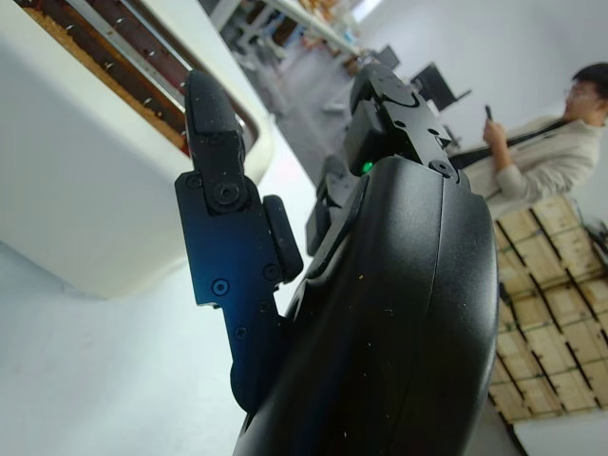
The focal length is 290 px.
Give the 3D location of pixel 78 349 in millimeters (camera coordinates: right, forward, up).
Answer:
(-150, 196, -86)

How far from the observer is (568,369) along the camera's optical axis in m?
2.580

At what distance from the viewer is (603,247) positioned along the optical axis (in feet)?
7.913

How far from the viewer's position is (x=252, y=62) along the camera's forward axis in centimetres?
268.1

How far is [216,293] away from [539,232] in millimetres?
3406

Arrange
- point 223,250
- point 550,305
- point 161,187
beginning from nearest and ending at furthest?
1. point 223,250
2. point 161,187
3. point 550,305

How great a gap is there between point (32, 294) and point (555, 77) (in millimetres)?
3933

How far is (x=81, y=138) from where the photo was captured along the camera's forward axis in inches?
4.90

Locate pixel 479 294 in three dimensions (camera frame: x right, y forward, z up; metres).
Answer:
(0.039, 0.061, -0.015)

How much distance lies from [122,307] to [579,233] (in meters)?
3.478

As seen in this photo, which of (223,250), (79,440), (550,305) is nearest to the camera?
(223,250)

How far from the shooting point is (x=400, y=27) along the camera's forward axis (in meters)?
3.117

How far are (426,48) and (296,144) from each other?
1.881 m

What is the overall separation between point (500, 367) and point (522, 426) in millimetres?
642

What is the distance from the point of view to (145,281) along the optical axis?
21.4 cm

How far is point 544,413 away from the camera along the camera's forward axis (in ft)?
8.891

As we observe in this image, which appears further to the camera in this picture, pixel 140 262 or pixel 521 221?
pixel 521 221

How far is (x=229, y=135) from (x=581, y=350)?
376.0cm

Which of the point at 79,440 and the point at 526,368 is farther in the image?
the point at 526,368

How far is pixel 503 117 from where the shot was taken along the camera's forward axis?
9.453 feet

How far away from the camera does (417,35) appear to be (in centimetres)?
307.3

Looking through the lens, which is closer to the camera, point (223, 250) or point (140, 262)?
point (223, 250)

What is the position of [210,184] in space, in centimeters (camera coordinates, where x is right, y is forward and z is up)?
(-2.3, 7.8, 1.1)
